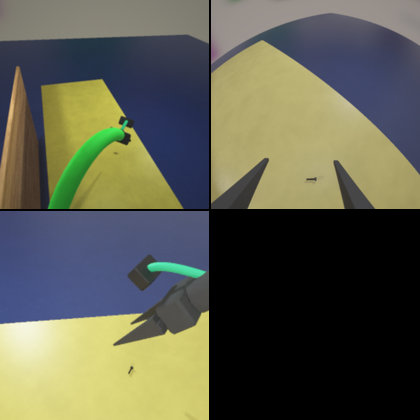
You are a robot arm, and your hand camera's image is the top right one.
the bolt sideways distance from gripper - 1.5 cm right
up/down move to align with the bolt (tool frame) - 8.6 cm down
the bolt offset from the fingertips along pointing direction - 6.2 cm
